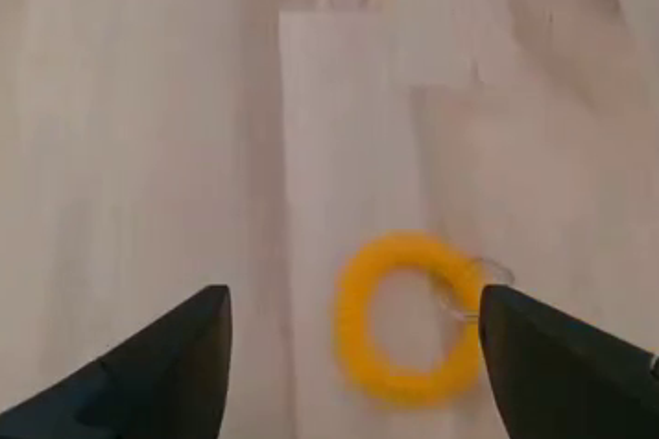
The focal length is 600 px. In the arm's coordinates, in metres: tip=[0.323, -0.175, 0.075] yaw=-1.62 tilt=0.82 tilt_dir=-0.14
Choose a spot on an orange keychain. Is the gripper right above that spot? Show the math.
Orange keychain: pixel (401, 384)
Going straight down, the gripper lands at: (317, 392)
Gap right in the picture ≈ 0.025 m
Gap up in the picture ≈ 0.002 m
Picture right, in the arm's axes = (cos(yaw), sin(yaw)) = (cos(-1.62), sin(-1.62)) = (-0.049, -0.999)
Picture up, in the arm's axes = (-sin(yaw), cos(yaw)) = (0.999, -0.049)
Move = gap right × picture right + gap up × picture up = 0.025 × (-0.049, -0.999) + 0.002 × (0.999, -0.049) = (0.001, -0.025) m
Goal = tip + move = (0.323, -0.175) + (0.001, -0.025) = (0.324, -0.200) m
Distance to move = √(0.001² + (-0.025)²) = 0.025 m
Lined up (within 0.02 m)? 0.025 ≥ 0.02, so no
